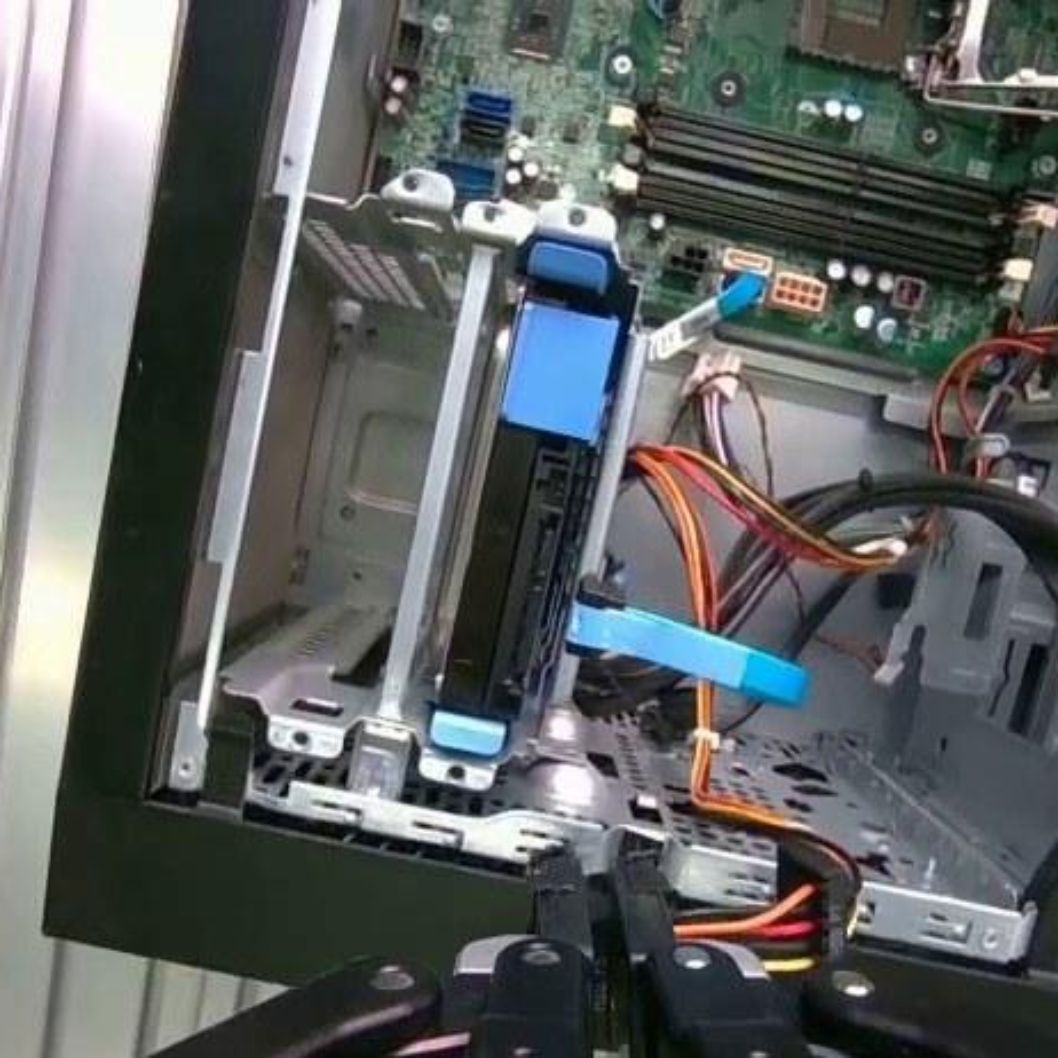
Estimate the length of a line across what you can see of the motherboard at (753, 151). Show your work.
True size ≈ 24.3 cm
Endpoints: (382, 80), (1054, 210)
Size in pixels = √((1054 − 382)² + (210 − 80)²) = 684 px
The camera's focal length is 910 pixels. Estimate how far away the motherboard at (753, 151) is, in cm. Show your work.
Depth = focal length × true size ÷ size in pixels = 910 × 24.3 ÷ 684 = 32.3 cm
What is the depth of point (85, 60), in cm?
34.5
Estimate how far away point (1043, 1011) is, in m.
0.197
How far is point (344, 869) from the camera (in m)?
0.195
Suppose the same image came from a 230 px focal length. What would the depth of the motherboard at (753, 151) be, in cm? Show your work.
Depth = focal length × true size ÷ size in pixels = 230 × 24.3 ÷ 684 = 8.2 cm
